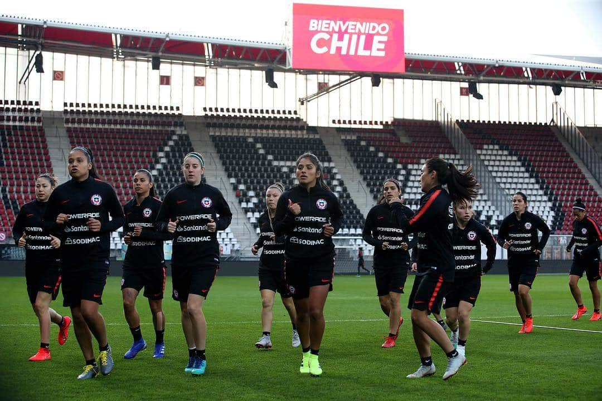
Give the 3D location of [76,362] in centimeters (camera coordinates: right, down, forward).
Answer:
(-254, 183, 820)

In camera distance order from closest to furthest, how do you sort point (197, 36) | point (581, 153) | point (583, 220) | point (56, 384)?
point (56, 384) < point (583, 220) < point (197, 36) < point (581, 153)

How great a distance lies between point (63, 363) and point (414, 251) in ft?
15.0

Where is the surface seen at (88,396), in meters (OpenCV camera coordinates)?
(-1.85, 1.71, 6.29)

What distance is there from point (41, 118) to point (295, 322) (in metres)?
32.3

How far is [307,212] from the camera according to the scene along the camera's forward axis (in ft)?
25.0

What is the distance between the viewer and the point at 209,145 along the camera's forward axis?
3891cm

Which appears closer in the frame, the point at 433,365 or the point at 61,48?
the point at 433,365

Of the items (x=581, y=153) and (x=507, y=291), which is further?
(x=581, y=153)

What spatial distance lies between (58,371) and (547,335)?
7001 millimetres

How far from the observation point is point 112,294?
1964 centimetres

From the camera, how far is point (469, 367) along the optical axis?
794cm

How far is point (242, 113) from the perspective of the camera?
43000 mm

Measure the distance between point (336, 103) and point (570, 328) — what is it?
34.9m

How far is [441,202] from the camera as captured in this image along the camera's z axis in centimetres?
705

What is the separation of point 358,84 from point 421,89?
425 cm

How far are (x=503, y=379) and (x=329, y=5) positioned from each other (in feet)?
79.4

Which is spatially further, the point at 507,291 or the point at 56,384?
the point at 507,291

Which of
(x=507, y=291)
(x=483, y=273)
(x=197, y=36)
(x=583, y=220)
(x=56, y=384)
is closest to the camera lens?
(x=56, y=384)

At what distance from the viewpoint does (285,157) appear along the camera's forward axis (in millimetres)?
38562

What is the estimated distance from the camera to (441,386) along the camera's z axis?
267 inches

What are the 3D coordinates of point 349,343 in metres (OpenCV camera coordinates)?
(0.67, 1.97, 9.98)

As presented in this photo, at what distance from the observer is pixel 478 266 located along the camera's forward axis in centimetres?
916
